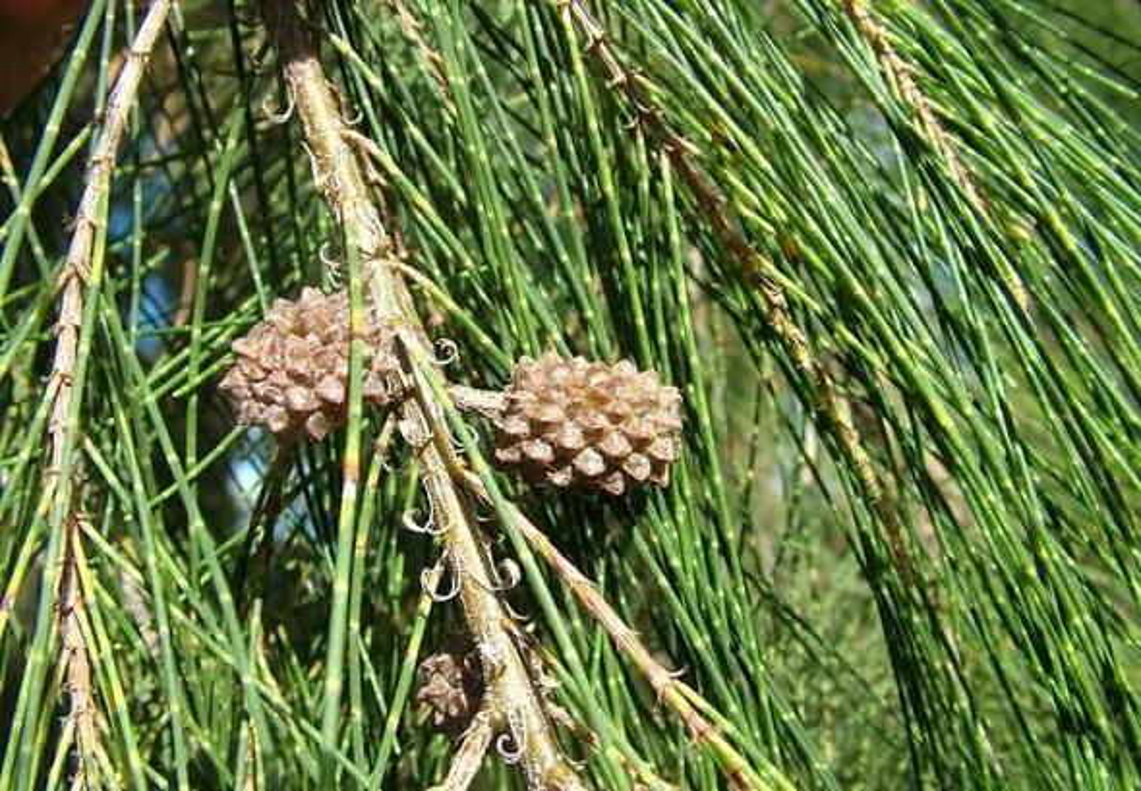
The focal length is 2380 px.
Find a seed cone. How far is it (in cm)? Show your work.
Position in the image: (588, 424)
Edges: (496, 418), (679, 432)
Span in pixels = sqrt((679 - 496)^2 + (432 - 418)^2) = 184 px
Physical span ≈ 1.8 cm
Distance from the camera = focal length * physical span / span in pixels = 2380 * 1.8 / 184 = 23.3 cm
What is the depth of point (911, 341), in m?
0.23
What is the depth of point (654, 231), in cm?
25.7
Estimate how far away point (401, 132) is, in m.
0.28
